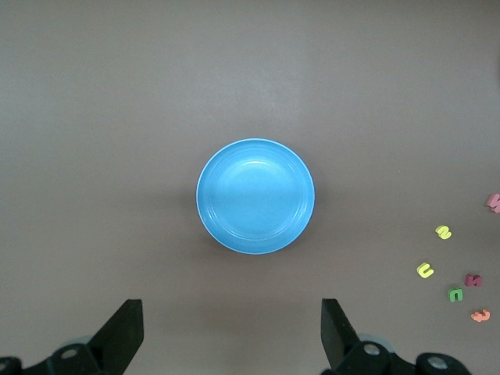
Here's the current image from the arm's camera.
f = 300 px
Distance, please: fingertips to the blue plate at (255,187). Use a full sentence.
Answer:
Measured at the fingertips, my distance to the blue plate is 36.6 centimeters.
